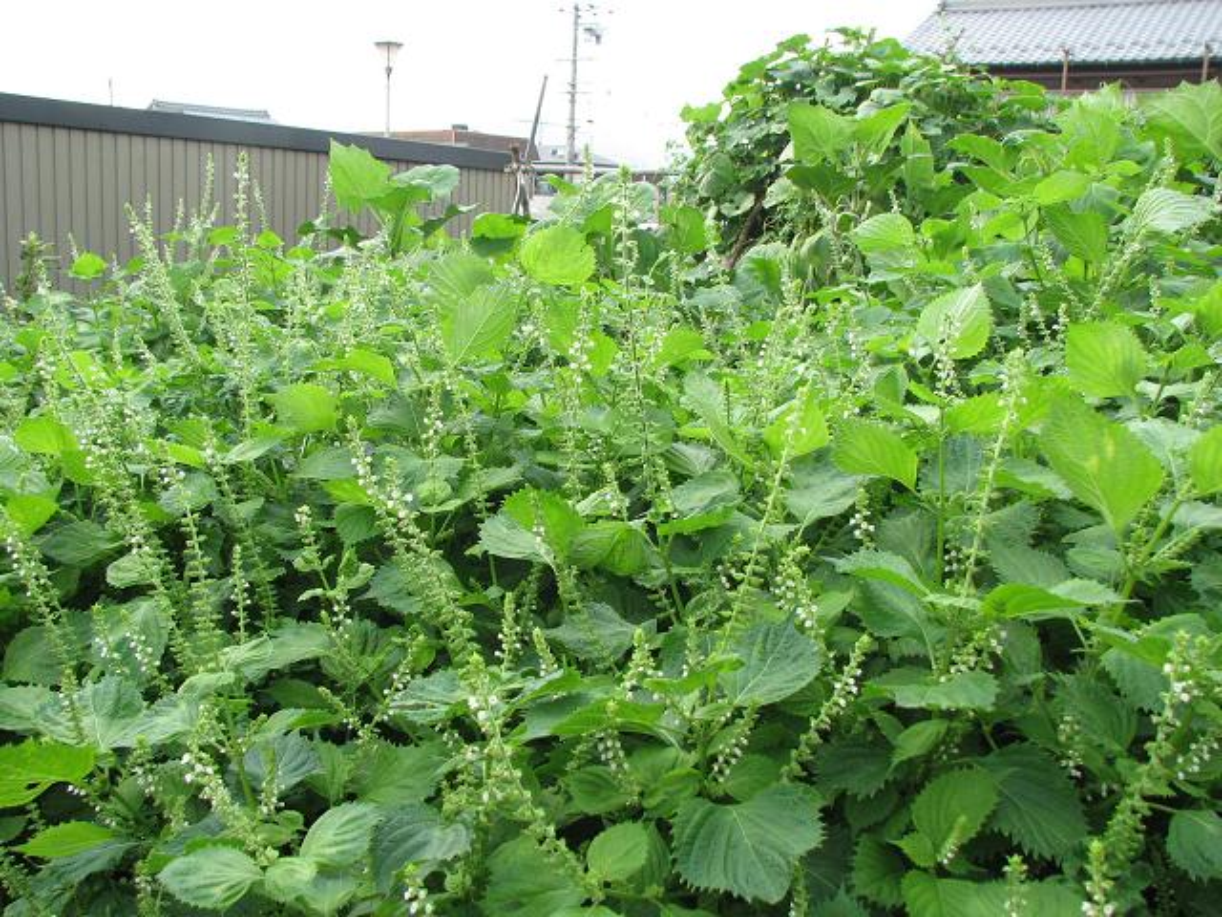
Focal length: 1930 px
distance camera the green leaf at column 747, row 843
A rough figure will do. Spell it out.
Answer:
four feet
